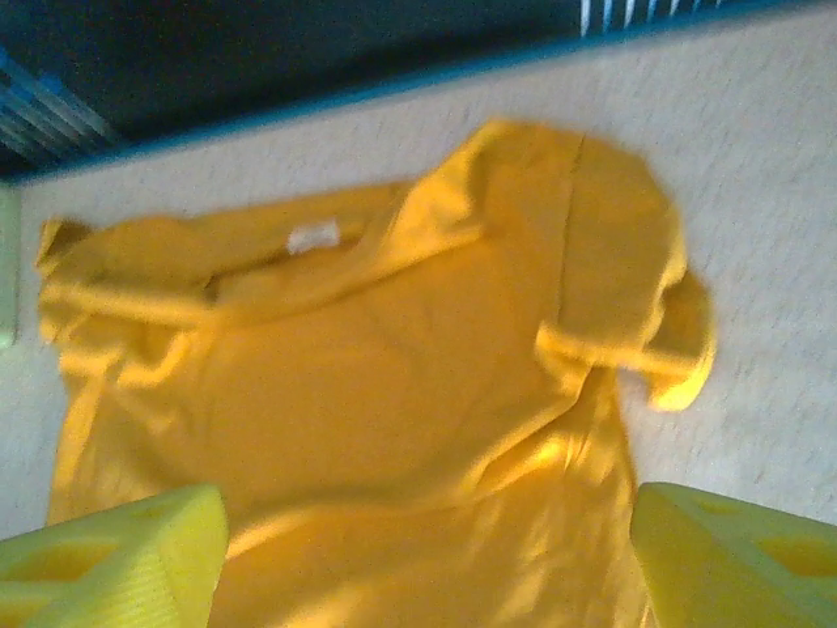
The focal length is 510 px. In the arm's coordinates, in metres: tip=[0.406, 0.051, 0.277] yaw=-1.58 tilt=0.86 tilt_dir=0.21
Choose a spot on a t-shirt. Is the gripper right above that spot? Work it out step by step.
T-shirt: pixel (366, 380)
Going straight down, the gripper lands at: (526, 517)
Error right in the image ≈ -0.112 m
Error up in the image ≈ 0.099 m
Image right, in the arm's axes = (cos(yaw), sin(yaw)) = (cos(-1.58), sin(-1.58)) = (-0.009, -1.000)
Image up, in the arm's axes = (-sin(yaw), cos(yaw)) = (1.000, -0.009)
Move = error right × image right + error up × image up = -0.112 × (-0.009, -1.000) + 0.099 × (1.000, -0.009) = (0.100, 0.111) m
Target = tip + move = (0.406, 0.051) + (0.100, 0.111) = (0.506, 0.162) m
Distance to move = √(0.100² + 0.111²) = 0.149 m
Lined up (within 0.02 m)? 0.149 ≥ 0.02, so no
